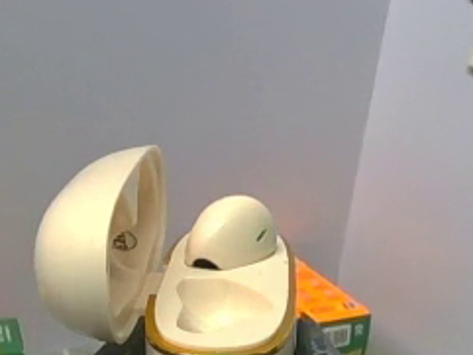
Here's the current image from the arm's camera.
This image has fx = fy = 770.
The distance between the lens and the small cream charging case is 117 mm.
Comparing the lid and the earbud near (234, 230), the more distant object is the earbud.
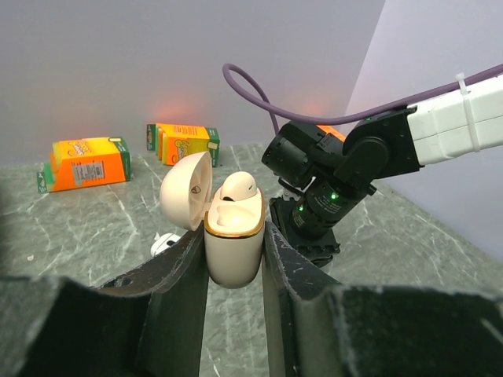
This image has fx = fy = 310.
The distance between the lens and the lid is 111 mm.
